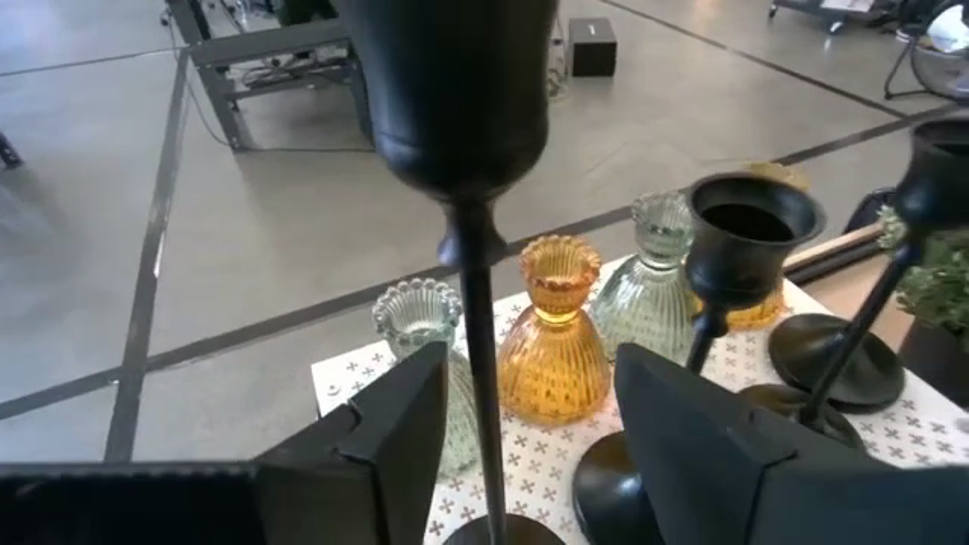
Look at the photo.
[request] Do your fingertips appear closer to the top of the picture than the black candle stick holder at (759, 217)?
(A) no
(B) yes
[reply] (A) no
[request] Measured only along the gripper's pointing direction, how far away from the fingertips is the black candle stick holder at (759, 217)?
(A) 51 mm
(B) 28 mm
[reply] (A) 51 mm
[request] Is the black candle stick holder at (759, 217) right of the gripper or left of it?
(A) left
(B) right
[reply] (B) right
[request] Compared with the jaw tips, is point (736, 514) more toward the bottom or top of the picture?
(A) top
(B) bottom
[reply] (B) bottom
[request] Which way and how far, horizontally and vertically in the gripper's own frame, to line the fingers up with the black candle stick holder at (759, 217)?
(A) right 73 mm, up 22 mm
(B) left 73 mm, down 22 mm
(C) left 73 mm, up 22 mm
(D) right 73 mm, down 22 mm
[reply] (A) right 73 mm, up 22 mm
